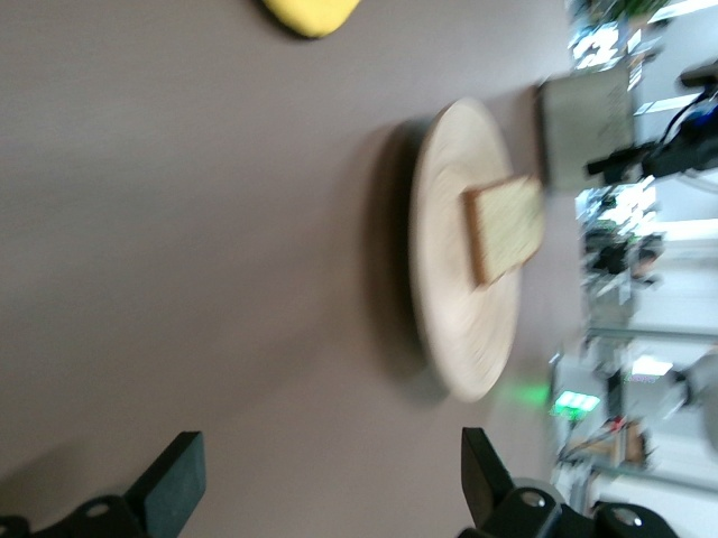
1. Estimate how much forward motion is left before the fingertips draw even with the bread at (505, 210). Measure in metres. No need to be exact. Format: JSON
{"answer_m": 0.38}
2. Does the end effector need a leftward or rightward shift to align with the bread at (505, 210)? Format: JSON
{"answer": "right"}
